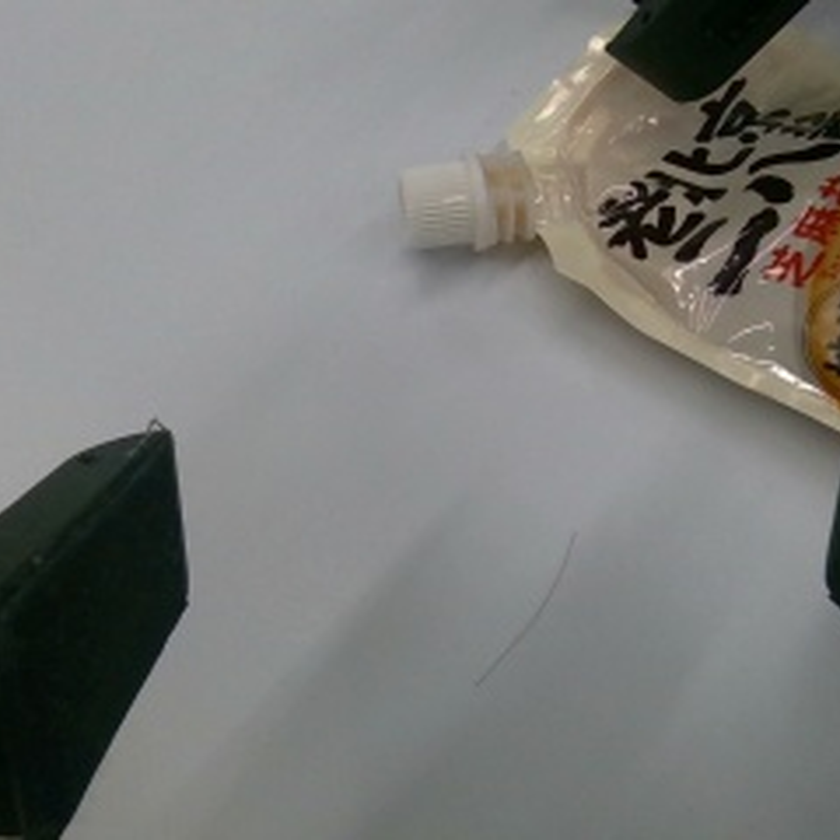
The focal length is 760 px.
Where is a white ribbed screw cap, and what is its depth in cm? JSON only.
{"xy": [446, 194], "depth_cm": 15.8}
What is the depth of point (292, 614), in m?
0.136
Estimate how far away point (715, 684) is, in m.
0.119
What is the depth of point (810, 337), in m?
0.132
